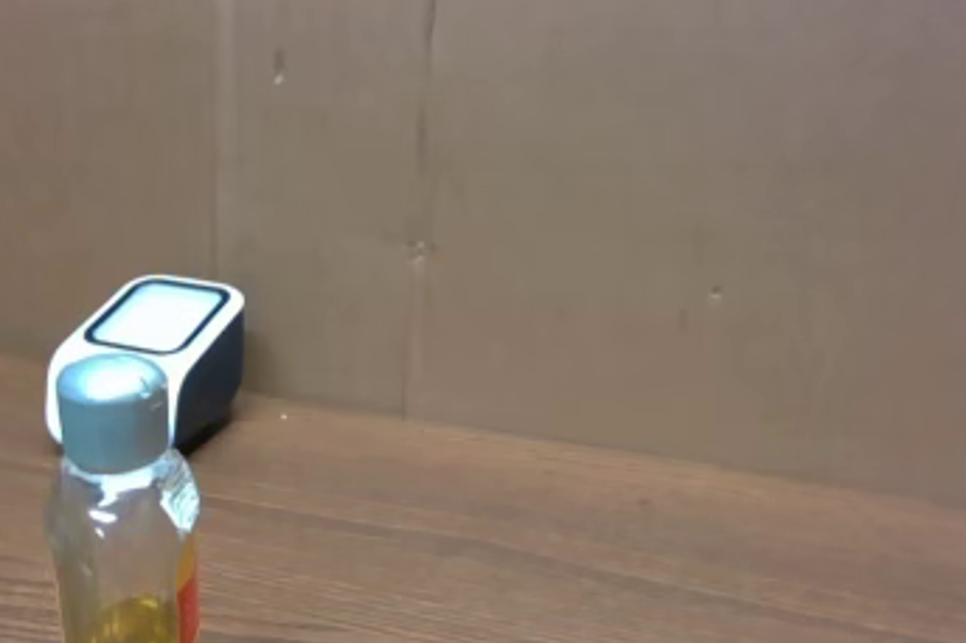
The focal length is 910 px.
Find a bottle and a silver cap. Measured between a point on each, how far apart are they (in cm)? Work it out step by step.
Bottle: pixel (124, 506), depth ≈ 26.3 cm
Silver cap: pixel (110, 386), depth ≈ 25.4 cm
Gap in the image plane ≈ 3.4 cm
Depth gap = 26.3 - 25.4 = 0.9 cm
Total distance = sqrt(gap in the image plane^2 + depth gap^2) = sqrt(3.4^2 + 0.9^2) = 3.5 cm
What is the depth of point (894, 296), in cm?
54.3
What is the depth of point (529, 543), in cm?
50.7
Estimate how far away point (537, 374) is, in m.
0.62
